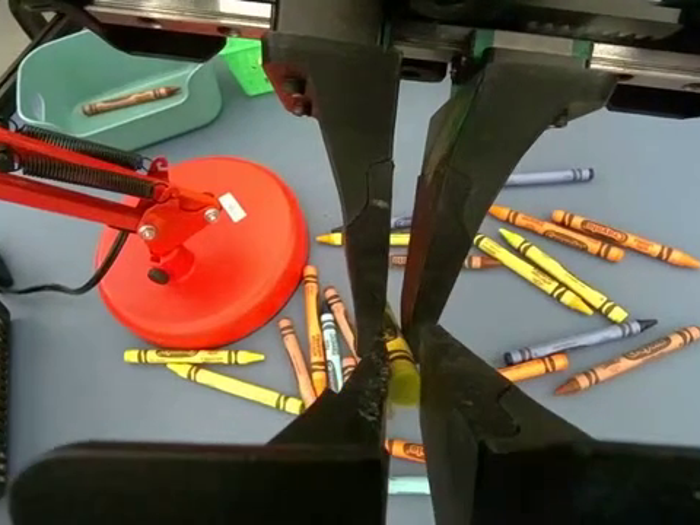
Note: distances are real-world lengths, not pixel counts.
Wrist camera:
how far away is the point at x=225, y=204 from the point at x=308, y=32
Use a full sentence. The Euclidean distance from the point at x=308, y=32 to the point at x=225, y=204 measures 9.4 inches.
Find the real distance, not the image one, between the point at x=323, y=432 and the point at x=229, y=145. Use a full sentence. The straight-line distance between the point at x=323, y=432 and the point at x=229, y=145 is 14.3 inches.
From the camera, how far is the point at x=308, y=32? Use a full sentence. The estimated depth of the point at x=308, y=32 from the camera is 3.9 inches.
Depth of the point at x=225, y=204 minus depth of the point at x=506, y=407? Use a full sentence. The point at x=225, y=204 is farther from the camera than the point at x=506, y=407 by 10.1 inches.
Depth to the point at x=457, y=56, please. Use a full sentence. The distance from the camera to the point at x=457, y=56 is 4.6 inches.
Distance from the point at x=41, y=94 to the point at x=457, y=56? Use a full sentence. distance from the point at x=457, y=56 to the point at x=41, y=94 is roughly 16.0 inches
